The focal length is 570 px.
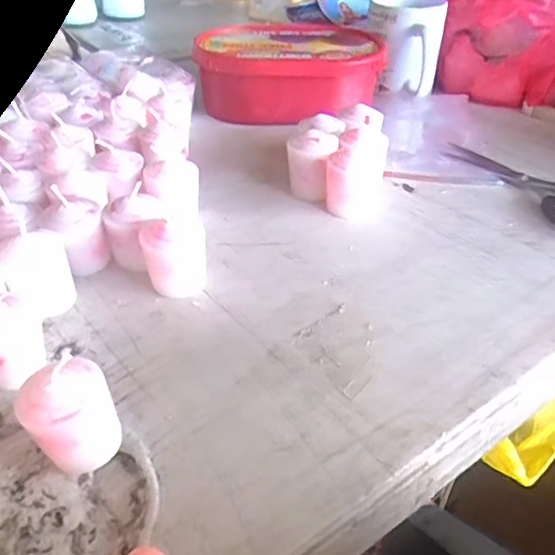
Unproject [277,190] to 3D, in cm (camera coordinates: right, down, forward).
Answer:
(0.0, -7.1, 46.3)

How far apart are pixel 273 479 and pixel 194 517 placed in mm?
40

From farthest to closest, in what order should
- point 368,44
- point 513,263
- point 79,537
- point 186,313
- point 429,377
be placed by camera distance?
point 368,44 → point 513,263 → point 186,313 → point 429,377 → point 79,537

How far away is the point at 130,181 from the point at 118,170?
1.1 centimetres

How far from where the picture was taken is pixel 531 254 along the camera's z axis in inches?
15.57

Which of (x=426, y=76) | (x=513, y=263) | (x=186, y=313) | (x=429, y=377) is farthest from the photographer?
(x=426, y=76)

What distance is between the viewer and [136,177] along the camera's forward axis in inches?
16.53

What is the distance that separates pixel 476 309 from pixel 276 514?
18.0cm

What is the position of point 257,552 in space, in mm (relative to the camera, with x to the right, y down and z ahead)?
(-8, 117, 242)

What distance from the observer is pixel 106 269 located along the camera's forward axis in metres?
0.387

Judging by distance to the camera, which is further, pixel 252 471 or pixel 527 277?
pixel 527 277

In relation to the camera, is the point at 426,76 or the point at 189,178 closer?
the point at 189,178

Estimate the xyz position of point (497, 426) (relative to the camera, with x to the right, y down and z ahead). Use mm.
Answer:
(120, 82, 312)

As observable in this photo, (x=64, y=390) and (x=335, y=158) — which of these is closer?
(x=64, y=390)

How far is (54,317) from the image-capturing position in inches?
13.92

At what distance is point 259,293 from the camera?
0.366m

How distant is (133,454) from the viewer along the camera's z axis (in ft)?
0.908

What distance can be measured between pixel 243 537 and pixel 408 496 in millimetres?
87

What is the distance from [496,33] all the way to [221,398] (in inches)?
22.56

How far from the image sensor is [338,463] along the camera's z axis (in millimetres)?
273

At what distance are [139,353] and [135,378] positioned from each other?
1.8 centimetres

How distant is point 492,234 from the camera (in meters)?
0.410

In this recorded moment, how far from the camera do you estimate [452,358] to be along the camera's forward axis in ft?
1.054
